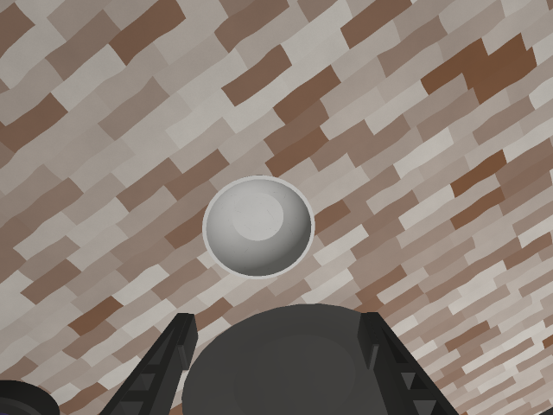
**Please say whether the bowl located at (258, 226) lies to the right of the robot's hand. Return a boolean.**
false

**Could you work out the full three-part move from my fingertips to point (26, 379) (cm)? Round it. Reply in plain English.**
The fingertips need to go 25 cm left, 18 cm down and 9 cm forward.

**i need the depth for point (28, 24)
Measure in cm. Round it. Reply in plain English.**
Point (28, 24) sits about 18 cm away.

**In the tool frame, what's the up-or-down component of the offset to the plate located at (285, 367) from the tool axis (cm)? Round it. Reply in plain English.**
It's 19 cm down.

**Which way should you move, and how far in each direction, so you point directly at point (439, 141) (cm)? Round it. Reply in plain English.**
Approximately 14 cm right and 4 cm up.

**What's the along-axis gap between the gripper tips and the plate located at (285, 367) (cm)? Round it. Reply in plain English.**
Something like 11 cm.

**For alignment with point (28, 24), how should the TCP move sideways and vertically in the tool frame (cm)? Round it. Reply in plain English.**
Adjust 17 cm left and 13 cm up.

